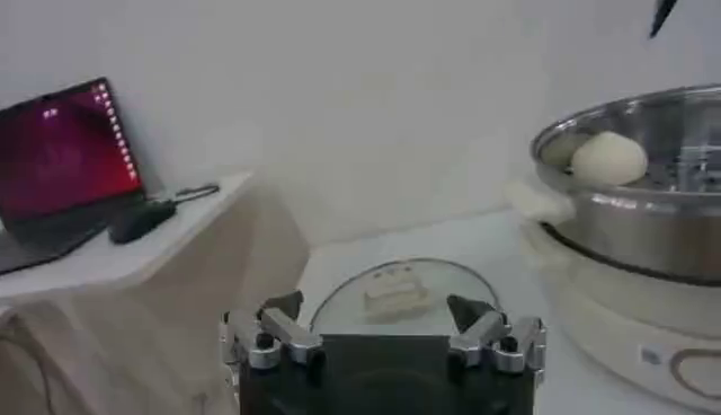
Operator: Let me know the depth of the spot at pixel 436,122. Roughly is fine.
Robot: 71 cm.
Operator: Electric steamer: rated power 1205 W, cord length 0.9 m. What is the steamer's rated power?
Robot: 1205 W
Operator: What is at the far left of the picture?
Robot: It is an open laptop.
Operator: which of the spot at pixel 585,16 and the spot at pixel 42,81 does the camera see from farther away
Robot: The spot at pixel 42,81.
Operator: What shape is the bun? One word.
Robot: Round
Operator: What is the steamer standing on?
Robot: A white tabletop
